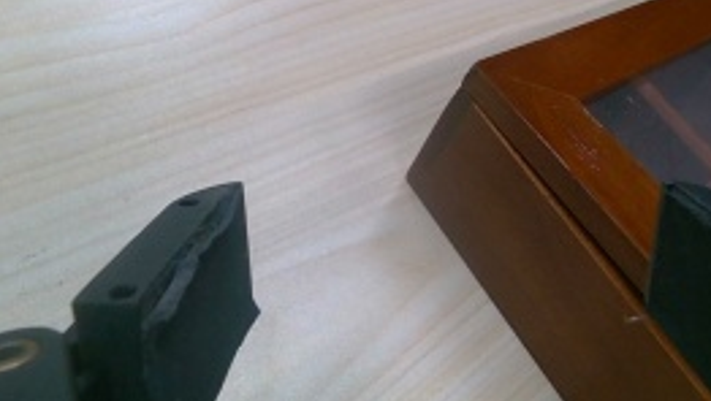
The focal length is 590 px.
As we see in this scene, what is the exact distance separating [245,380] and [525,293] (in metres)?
0.09

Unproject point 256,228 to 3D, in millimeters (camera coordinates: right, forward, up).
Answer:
(-31, 189, -9)

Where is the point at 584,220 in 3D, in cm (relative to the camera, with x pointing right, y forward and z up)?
(6.1, 15.3, -0.5)

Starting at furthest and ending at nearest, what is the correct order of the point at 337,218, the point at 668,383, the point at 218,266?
the point at 337,218 > the point at 668,383 > the point at 218,266

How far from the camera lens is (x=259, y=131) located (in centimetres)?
20.7

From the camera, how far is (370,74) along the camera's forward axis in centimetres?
23.4

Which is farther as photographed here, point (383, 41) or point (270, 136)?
point (383, 41)

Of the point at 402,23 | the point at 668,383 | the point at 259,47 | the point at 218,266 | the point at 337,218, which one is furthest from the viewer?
the point at 402,23

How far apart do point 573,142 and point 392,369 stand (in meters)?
0.09

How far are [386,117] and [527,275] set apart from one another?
8.3 cm

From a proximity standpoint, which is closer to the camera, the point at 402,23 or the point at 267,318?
the point at 267,318

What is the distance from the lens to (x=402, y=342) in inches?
7.18

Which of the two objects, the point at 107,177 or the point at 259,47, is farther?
the point at 259,47

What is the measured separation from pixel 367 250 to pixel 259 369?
51 millimetres

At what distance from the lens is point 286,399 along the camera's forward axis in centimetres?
16.6

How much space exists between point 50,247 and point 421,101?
0.14 m

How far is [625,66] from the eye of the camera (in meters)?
0.19

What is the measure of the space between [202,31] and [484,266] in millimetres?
135

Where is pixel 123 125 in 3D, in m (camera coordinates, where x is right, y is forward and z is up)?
(-0.075, 0.195, 0.024)

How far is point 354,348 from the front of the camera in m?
0.18

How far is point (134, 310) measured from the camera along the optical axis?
6.7 centimetres

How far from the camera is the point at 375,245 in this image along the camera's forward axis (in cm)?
19.7

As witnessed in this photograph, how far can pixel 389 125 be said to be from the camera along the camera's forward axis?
22.4 centimetres
